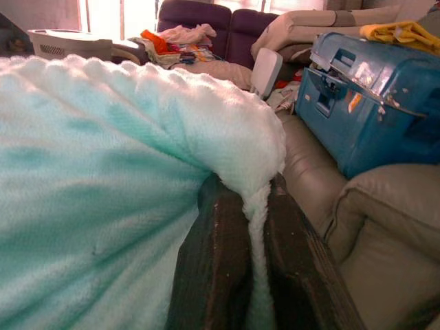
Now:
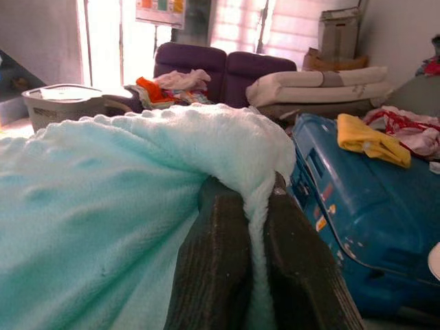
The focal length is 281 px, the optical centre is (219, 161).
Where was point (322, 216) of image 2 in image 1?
[355, 94]
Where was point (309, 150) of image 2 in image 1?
[334, 54]
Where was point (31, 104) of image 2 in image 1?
[38, 42]
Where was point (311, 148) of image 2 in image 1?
[336, 50]
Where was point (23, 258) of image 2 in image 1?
moved
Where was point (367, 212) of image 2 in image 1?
[410, 63]
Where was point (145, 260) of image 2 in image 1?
moved
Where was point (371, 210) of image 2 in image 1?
[414, 62]
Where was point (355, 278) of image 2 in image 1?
[397, 130]
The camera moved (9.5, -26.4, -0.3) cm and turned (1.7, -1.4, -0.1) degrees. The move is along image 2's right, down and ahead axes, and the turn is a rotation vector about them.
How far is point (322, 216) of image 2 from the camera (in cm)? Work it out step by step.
Same point in image 1: (355, 94)
Lens distortion: small
Corrected for the turn = (355, 94) rotated by (-1.7, 1.4, 0.1) degrees = (363, 102)
Parallax in y = 102 - 216 = -114 px
Pixels from centre = 102 - 161 = -59 px
Depth = (focal length * move down - pixels from centre * move ahead) / parallax = (281 * (-26.4) - (-59) * (-0.3)) / (-114) = (-7418.4 - 17.7) / (-114) = -7436.1 / (-114) = 65.2 cm
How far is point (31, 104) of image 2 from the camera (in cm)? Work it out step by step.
Same point in image 1: (38, 42)
Lens distortion: small
Corrected for the turn = (38, 42) rotated by (-1.7, 1.4, 0.1) degrees = (50, 53)
Parallax in y = 53 - 104 = -51 px
Pixels from centre = 53 - 161 = -108 px
Depth = (focal length * move down - pixels from centre * move ahead) / parallax = (281 * (-26.4) - (-108) * (-0.3)) / (-51) = (-7418.4 - 32.4) / (-51) = -7450.8 / (-51) = 146.1 cm
